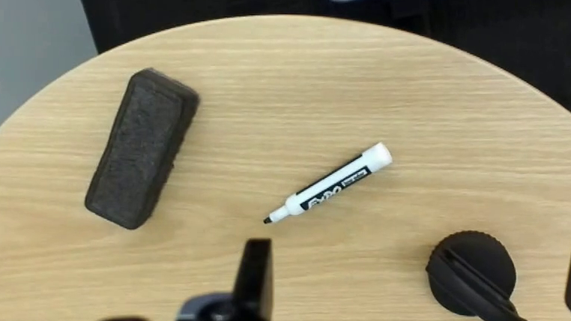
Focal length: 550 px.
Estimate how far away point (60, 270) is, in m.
0.505
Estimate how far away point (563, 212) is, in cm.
43.3
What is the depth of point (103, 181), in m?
0.442
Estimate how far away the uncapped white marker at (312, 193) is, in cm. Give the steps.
Real size: about 11.7 cm
Endpoints: (265, 221), (388, 151)
Apparent size = sqrt((388 - 265)^2 + (221 - 151)^2) = 142 px
Depth = focal length * real size / apparent size = 550 * 11.7 / 142 = 45.3 cm
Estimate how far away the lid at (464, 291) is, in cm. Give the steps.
Real size: about 6.4 cm
Endpoints: (436, 299), (516, 278)
Apparent size = sqrt((516 - 436)^2 + (299 - 278)^2) = 83 px
Depth = focal length * real size / apparent size = 550 * 6.4 / 83 = 42.4 cm
